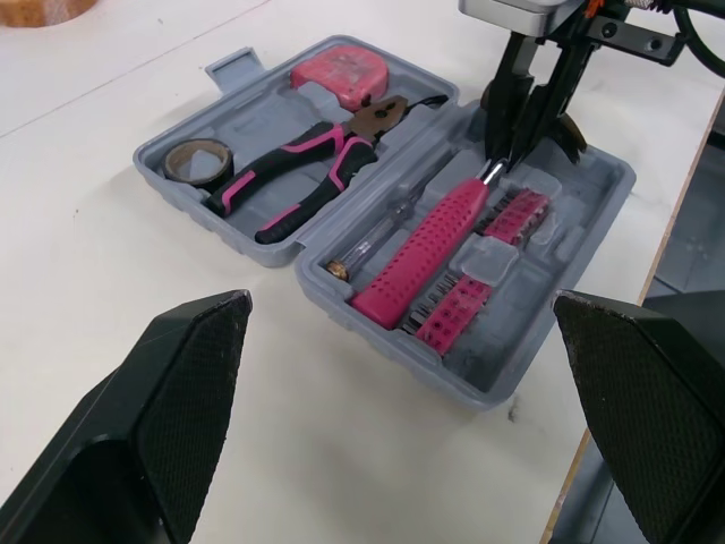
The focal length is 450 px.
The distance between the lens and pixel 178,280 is 23.4 centimetres.
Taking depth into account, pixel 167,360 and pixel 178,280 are 18.2 centimetres apart.
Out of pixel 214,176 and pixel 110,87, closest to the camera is pixel 214,176.
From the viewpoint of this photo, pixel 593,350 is 8.7 centimetres away.
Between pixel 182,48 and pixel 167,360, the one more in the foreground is pixel 167,360.
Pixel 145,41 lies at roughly 37.7 centimetres from the camera.
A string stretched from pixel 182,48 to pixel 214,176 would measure 17.9 centimetres.
